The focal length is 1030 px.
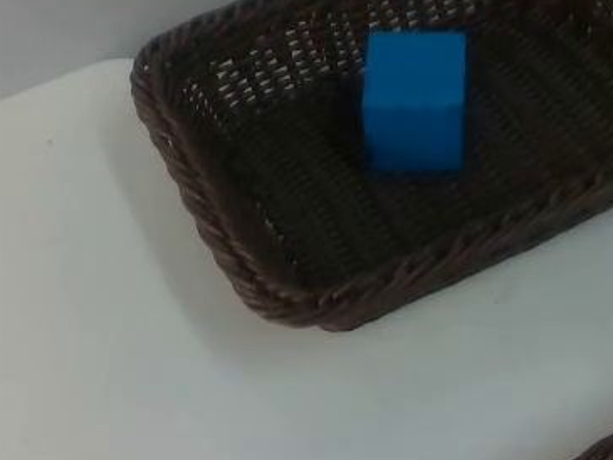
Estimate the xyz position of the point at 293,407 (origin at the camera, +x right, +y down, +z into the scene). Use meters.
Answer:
(-0.007, 0.085, 0.488)

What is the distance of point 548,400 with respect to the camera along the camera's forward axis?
1.565 ft

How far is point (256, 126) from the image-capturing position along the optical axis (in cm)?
56.8

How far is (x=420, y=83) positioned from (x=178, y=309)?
0.166m

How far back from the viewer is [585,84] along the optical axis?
1.855ft

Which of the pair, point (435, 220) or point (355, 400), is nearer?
point (355, 400)

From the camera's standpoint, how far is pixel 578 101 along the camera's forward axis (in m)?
0.559

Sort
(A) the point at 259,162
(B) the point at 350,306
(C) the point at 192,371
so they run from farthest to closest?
(A) the point at 259,162, (C) the point at 192,371, (B) the point at 350,306

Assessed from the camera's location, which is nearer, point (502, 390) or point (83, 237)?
point (502, 390)

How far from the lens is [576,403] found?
47.4 cm

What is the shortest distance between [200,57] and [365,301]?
0.175m

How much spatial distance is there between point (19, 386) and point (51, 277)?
0.208 ft

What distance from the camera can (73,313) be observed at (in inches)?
20.90

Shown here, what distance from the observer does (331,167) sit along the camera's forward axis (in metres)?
0.548

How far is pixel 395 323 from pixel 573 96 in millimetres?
165

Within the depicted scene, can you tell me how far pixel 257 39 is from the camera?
549 mm

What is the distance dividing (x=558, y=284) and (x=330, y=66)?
175 mm

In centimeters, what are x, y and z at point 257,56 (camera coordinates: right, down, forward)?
(-2.5, -9.1, 55.3)

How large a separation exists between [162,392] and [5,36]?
8.87 inches

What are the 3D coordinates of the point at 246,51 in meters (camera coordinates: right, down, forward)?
(-0.031, -0.093, 0.549)

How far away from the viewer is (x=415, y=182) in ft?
1.761

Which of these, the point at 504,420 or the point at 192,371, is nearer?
the point at 504,420

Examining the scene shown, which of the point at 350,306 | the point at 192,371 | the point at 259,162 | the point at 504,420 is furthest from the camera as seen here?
the point at 259,162
